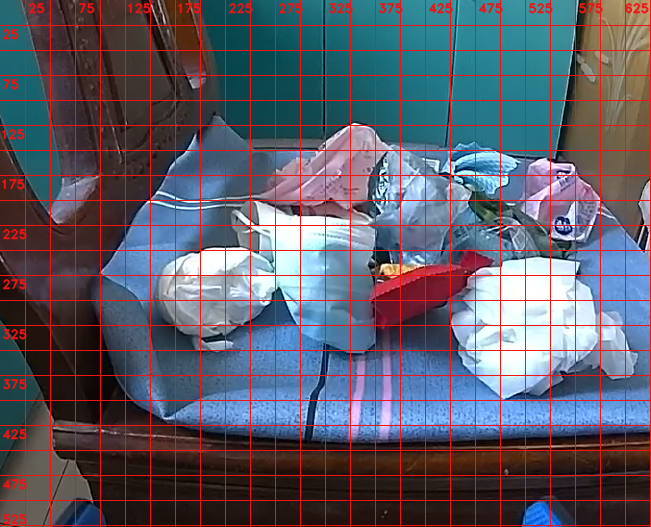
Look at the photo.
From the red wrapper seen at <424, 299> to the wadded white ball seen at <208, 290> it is 119mm.
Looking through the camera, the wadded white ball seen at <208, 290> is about 283mm away.
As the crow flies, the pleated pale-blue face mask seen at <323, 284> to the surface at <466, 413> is 98mm.
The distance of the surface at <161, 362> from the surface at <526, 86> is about 1685mm.
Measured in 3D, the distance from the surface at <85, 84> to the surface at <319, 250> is 169mm.
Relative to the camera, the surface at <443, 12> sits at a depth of 1488mm.
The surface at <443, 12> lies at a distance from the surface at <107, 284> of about 1564mm.
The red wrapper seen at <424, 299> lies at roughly 267mm from the camera.
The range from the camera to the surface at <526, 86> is 1600mm.
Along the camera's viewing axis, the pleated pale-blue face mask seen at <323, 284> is 268mm out.
